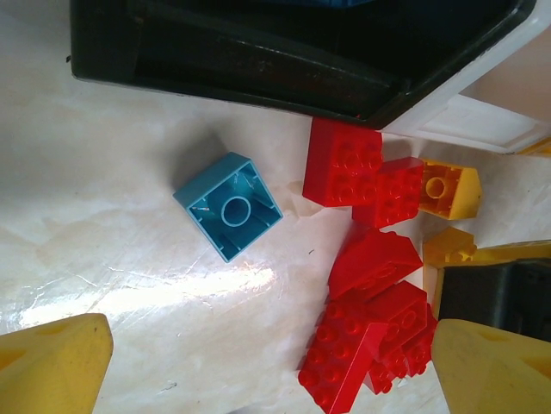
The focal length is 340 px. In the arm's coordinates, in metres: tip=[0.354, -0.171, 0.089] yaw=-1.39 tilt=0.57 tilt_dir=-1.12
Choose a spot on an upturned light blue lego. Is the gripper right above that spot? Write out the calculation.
Upturned light blue lego: at (228, 206)
Spot straight below the gripper: (186, 242)
Error right in the picture ≈ 0.014 m
Error up in the picture ≈ 0.019 m
Picture right, in the arm's axes = (cos(yaw), sin(yaw)) = (cos(-1.39), sin(-1.39)) = (0.180, -0.984)
Picture up, in the arm's axes = (-sin(yaw), cos(yaw)) = (0.984, 0.180)
Move = error right · picture right + error up · picture up = 0.014 · (0.180, -0.984) + 0.019 · (0.984, 0.180) = (0.021, -0.010) m
Target = tip + move = (0.354, -0.171) + (0.021, -0.010) = (0.375, -0.181) m
Length of the move = √(0.021² + (-0.010)²) = 0.023 m
Lined up (within 0.02 m)? 0.023 ≥ 0.02, so no
